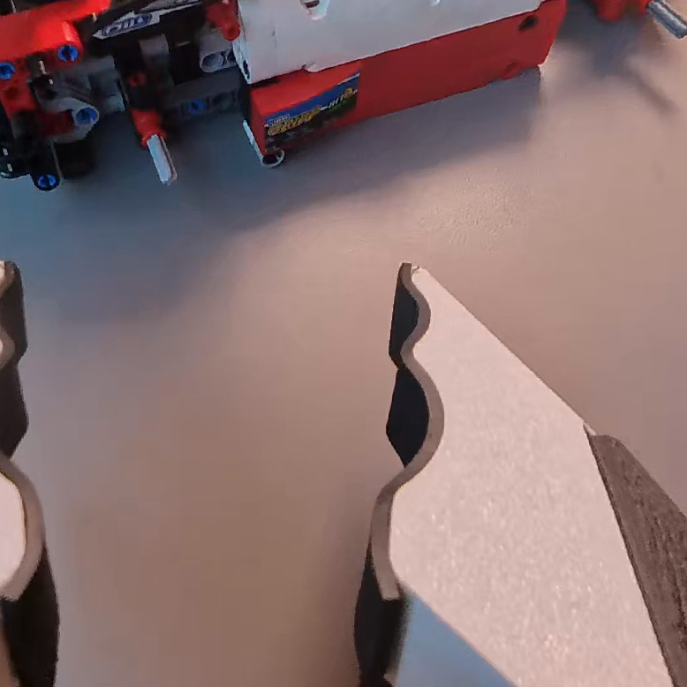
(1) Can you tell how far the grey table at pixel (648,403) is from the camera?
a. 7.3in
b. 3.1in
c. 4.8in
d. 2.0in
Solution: a.
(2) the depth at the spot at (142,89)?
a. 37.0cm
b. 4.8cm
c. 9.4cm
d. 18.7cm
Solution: d.
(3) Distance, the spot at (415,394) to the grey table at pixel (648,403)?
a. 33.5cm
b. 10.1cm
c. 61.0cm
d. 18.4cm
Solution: b.
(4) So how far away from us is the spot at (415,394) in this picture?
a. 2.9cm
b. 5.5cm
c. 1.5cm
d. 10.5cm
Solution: d.
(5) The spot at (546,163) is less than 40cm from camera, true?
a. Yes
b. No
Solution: a.
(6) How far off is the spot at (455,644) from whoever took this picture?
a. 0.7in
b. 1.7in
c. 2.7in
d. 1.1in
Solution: c.
